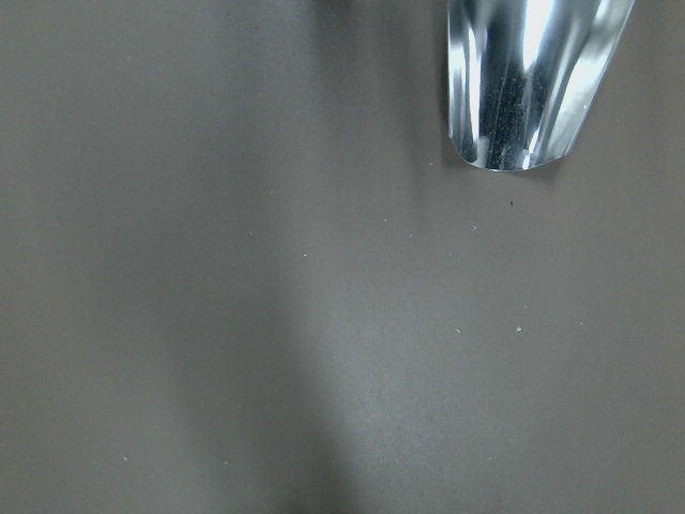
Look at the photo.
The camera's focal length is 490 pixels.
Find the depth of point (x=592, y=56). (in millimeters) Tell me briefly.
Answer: From the lens, point (x=592, y=56) is about 269 mm away.
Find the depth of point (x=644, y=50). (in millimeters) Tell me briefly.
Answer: From the lens, point (x=644, y=50) is about 294 mm away.
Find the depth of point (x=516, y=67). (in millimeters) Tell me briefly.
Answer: From the lens, point (x=516, y=67) is about 274 mm away.
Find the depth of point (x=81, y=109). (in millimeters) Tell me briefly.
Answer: From the lens, point (x=81, y=109) is about 299 mm away.
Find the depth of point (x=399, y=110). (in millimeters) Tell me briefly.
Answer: From the lens, point (x=399, y=110) is about 299 mm away.
